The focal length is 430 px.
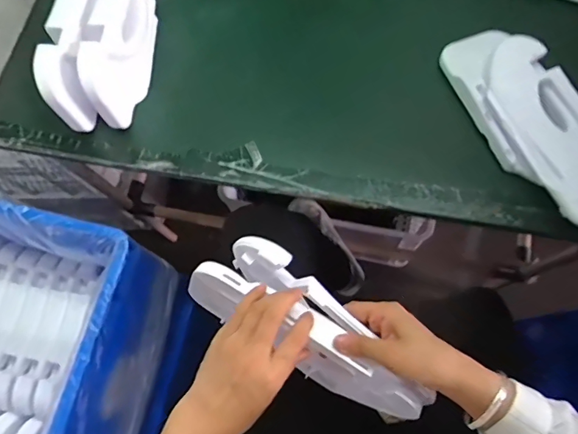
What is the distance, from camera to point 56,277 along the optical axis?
78.1 centimetres

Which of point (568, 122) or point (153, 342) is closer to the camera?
point (568, 122)

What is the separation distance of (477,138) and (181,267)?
1.10 m

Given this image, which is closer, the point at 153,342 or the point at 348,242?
the point at 153,342

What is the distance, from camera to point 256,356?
1.213ft

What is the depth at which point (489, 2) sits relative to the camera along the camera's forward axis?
87.3cm

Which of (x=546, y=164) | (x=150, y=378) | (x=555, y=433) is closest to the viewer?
(x=555, y=433)

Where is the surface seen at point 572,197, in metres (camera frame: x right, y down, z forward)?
(0.357, -0.025, 0.532)

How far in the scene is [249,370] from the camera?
0.37m

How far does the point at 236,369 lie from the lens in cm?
37.4

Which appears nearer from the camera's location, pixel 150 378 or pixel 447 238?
pixel 150 378

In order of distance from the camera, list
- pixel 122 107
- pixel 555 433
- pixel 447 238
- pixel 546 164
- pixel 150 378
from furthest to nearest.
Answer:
pixel 447 238
pixel 150 378
pixel 122 107
pixel 546 164
pixel 555 433

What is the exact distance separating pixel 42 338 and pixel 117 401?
165 mm

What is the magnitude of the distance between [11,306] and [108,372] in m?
0.24

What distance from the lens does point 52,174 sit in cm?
105.0

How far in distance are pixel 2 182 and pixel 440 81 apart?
3.372ft

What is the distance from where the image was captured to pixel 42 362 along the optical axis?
2.387 feet

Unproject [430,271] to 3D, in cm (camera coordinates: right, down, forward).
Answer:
(38.5, 14.8, 116.4)

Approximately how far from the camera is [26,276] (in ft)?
2.51

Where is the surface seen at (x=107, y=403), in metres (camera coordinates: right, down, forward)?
(-0.276, 0.285, 0.674)

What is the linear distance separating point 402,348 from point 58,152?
1.814 ft

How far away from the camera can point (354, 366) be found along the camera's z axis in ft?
1.37

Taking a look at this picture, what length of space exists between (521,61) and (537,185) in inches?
7.55
